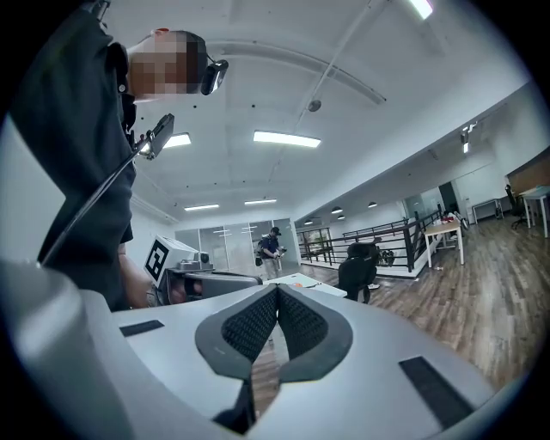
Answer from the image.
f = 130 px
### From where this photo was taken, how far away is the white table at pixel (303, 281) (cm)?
About 125.7 centimetres from the camera.

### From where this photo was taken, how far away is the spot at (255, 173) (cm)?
About 403.9 centimetres from the camera.

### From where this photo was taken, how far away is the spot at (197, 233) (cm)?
About 466.0 centimetres from the camera.

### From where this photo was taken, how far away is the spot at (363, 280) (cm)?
About 109.1 centimetres from the camera.

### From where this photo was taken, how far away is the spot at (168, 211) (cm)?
About 410.1 centimetres from the camera.

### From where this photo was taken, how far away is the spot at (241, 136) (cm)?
About 253.2 centimetres from the camera.

